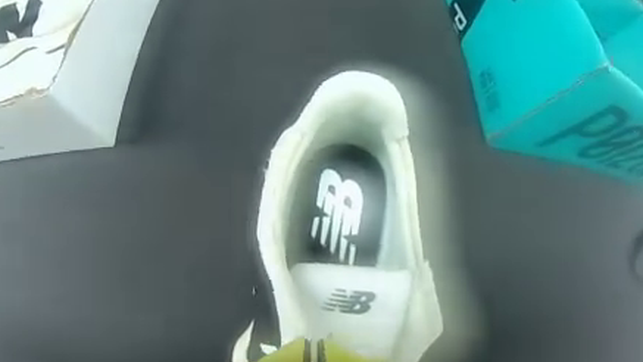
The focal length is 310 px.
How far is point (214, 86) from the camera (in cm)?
23.8
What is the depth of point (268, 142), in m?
0.24
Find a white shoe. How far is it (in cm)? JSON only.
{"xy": [355, 231], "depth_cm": 18.7}
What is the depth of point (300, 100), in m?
0.24
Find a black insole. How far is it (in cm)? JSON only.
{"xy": [339, 205], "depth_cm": 18.8}
